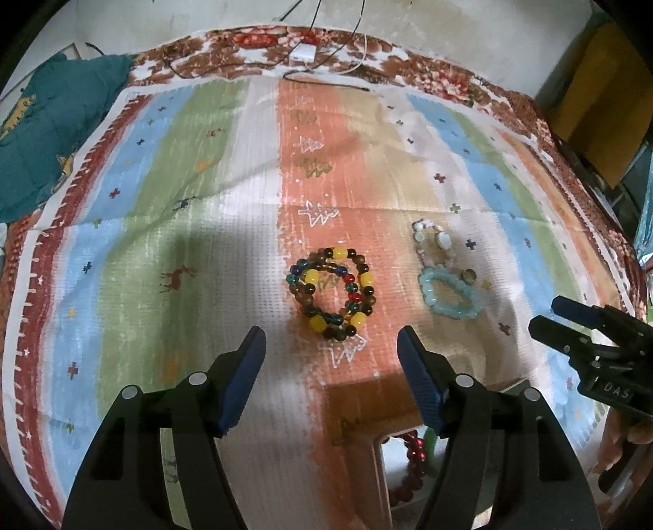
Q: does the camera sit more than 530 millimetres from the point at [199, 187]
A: nope
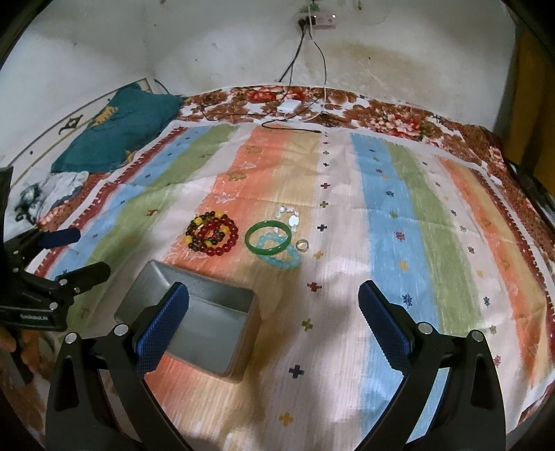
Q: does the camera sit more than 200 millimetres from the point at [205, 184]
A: yep
